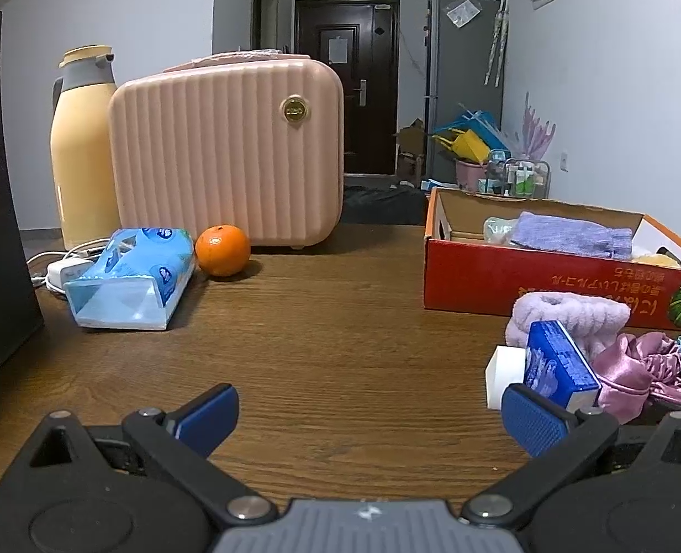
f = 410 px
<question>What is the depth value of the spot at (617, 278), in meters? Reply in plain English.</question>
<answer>Its depth is about 0.326 m.</answer>
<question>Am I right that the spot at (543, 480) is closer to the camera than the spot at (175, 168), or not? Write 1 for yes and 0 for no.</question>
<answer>1</answer>
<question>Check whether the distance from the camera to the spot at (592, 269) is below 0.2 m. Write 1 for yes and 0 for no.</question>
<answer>0</answer>
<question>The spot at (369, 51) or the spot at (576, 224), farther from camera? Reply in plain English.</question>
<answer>The spot at (369, 51) is farther.</answer>
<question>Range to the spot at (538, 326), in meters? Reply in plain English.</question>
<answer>Approximately 0.255 m.</answer>
